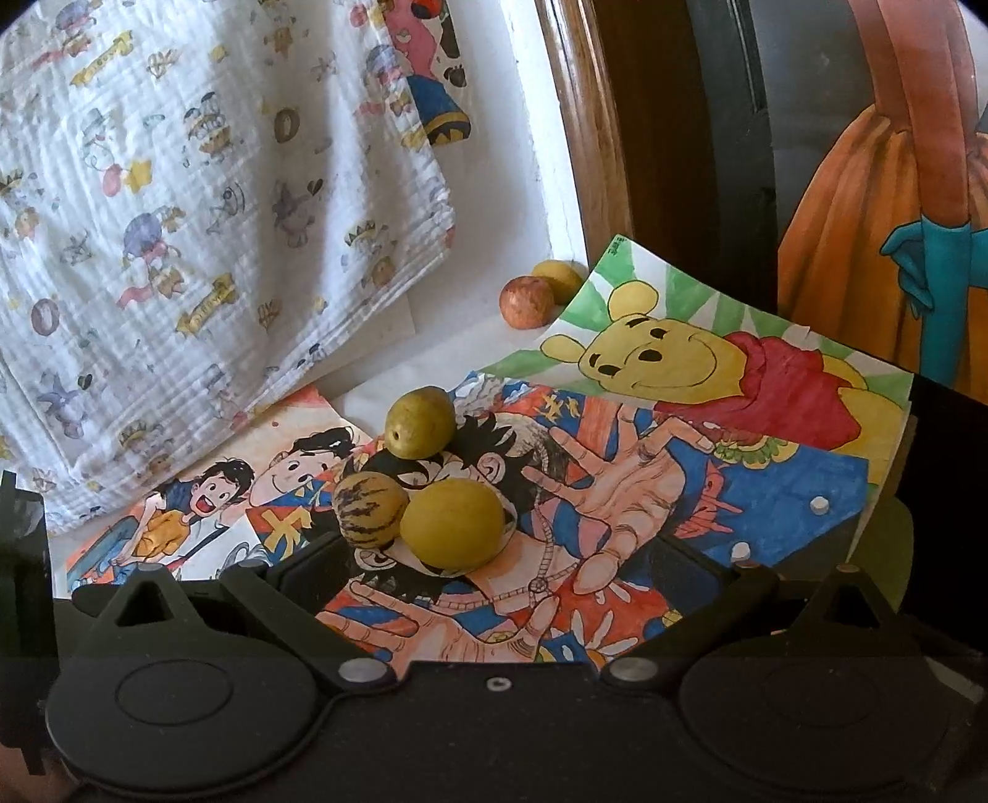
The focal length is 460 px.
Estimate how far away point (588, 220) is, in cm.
52.4
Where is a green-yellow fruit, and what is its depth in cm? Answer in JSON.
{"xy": [454, 519], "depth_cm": 25.5}
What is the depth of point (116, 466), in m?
0.341
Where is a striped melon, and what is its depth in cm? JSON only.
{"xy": [368, 500], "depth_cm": 28.5}
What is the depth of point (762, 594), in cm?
7.3
